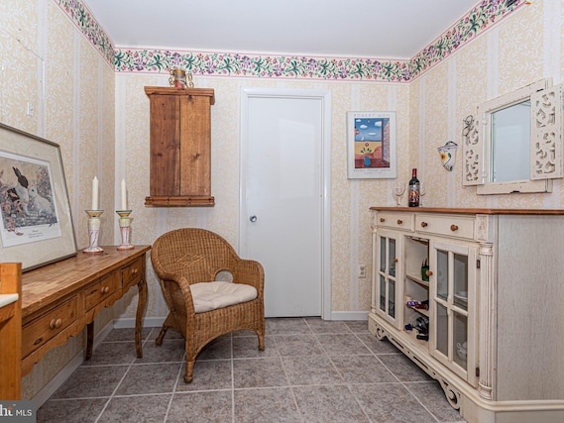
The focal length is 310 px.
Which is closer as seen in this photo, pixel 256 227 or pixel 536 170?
pixel 536 170

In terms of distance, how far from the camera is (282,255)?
3070 millimetres

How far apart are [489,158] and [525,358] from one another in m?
1.23

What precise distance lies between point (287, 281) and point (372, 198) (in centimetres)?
117

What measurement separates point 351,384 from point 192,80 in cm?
275

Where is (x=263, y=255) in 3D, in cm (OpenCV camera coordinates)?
(-18, 42, 304)

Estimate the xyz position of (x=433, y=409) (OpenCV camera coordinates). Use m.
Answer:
(0.83, 1.08, 1.71)

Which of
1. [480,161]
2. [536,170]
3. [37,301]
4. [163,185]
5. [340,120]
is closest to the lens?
[37,301]

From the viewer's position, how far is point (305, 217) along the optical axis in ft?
10.1

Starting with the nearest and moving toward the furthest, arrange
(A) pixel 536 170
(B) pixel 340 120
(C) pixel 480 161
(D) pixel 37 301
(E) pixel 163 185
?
(D) pixel 37 301 → (A) pixel 536 170 → (C) pixel 480 161 → (E) pixel 163 185 → (B) pixel 340 120

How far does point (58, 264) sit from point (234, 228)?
1.55 metres

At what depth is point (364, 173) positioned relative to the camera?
306 centimetres

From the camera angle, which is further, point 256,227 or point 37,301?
point 256,227

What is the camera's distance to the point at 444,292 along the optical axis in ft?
6.07

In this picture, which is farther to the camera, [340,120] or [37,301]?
[340,120]

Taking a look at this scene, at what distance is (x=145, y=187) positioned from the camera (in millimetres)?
2879

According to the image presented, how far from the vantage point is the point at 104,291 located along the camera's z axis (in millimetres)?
1604

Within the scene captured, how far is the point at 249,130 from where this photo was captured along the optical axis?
3024 millimetres

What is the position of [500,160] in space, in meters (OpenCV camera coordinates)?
(1.40, -0.32, 2.01)

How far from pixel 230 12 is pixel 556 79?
6.90 feet

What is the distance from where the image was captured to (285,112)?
10.1 ft

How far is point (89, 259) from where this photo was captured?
1763 mm

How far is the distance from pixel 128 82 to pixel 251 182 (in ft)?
4.68
